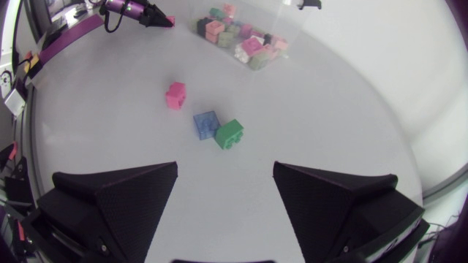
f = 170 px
**Question:** If you start at the translucent blue brick at column 207, row 123 and move toward the green brick at column 259, row 61 in the picture, do you go down or up?
**Answer:** Up.

**Question:** Is the translucent blue brick at column 207, row 123 too wide for the jaws at an opening of 7 centimeters? Return a boolean.
**Answer:** False

